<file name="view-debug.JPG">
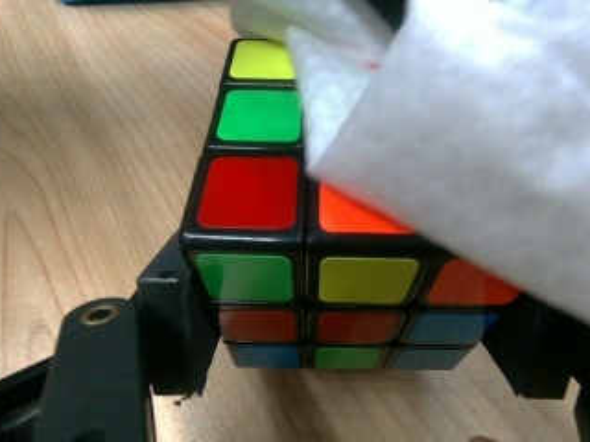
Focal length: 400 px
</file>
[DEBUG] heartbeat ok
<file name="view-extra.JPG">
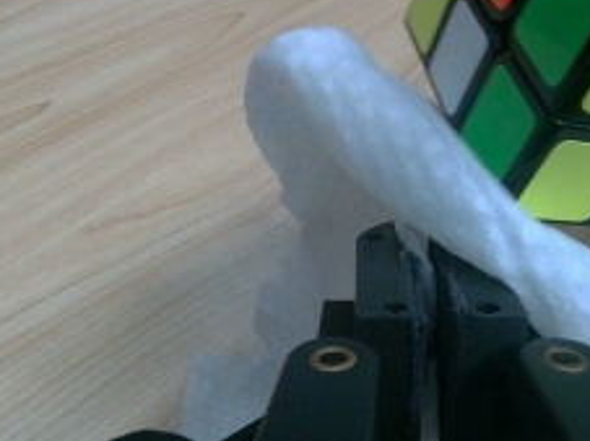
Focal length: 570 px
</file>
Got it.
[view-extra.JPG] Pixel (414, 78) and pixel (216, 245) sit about 13 cm from each other.
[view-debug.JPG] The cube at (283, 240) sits 6 cm from the camera.
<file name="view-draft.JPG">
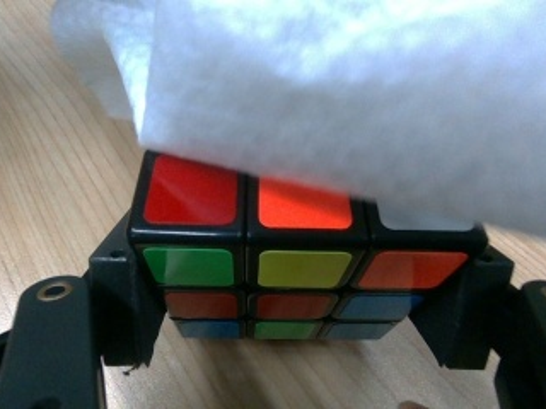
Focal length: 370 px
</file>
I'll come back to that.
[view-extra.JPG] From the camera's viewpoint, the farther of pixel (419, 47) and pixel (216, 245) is pixel (216, 245).
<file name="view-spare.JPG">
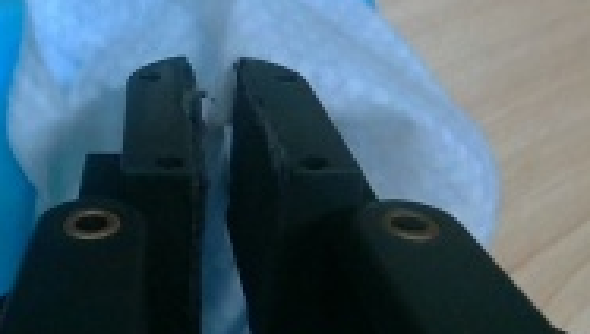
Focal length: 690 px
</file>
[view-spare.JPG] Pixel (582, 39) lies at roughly 24 cm from the camera.
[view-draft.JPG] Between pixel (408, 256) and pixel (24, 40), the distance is 22 cm.
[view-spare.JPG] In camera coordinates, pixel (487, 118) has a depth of 22 cm.
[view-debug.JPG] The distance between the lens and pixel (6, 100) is 19 cm.
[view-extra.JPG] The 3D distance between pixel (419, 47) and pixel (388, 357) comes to 5 cm.
